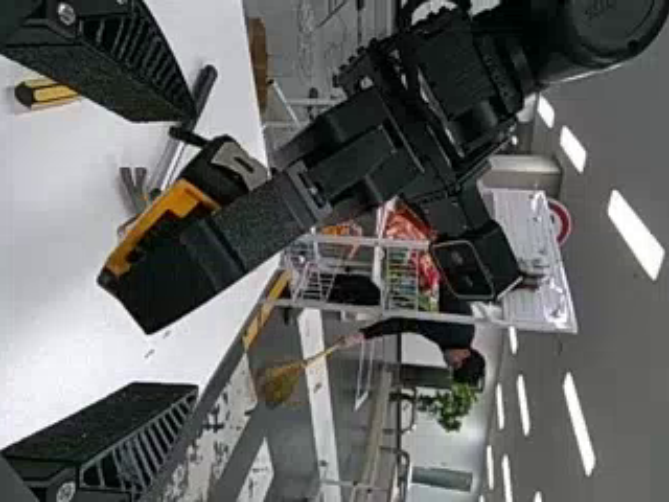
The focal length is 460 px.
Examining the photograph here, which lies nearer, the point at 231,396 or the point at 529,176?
the point at 231,396

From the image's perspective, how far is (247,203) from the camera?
176mm

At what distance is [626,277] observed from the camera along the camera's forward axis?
404.6 cm

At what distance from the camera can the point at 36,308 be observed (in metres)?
0.399

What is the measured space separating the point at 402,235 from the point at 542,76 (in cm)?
99.9

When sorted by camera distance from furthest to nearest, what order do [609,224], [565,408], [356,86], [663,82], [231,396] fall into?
[565,408] → [609,224] → [663,82] → [231,396] → [356,86]

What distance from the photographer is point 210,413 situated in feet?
7.240

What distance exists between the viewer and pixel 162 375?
0.574m

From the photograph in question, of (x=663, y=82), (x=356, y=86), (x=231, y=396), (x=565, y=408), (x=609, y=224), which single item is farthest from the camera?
(x=565, y=408)

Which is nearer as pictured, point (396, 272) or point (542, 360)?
point (396, 272)

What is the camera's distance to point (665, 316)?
329.6 centimetres

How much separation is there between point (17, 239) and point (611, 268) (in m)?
5.032

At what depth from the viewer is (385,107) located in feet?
0.770

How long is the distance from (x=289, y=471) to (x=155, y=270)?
360.8 cm

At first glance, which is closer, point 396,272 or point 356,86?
point 356,86

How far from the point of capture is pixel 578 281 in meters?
5.344

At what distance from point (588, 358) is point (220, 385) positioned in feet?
14.285

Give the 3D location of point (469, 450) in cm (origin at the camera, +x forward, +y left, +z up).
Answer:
(1060.0, -321.4, -475.9)

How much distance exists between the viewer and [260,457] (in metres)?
2.789

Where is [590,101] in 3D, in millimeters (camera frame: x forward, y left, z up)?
(5250, -3091, 1809)

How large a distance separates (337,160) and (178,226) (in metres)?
0.074

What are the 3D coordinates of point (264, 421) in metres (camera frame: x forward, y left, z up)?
(2.815, 0.425, -1.045)

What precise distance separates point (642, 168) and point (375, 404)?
5.518m
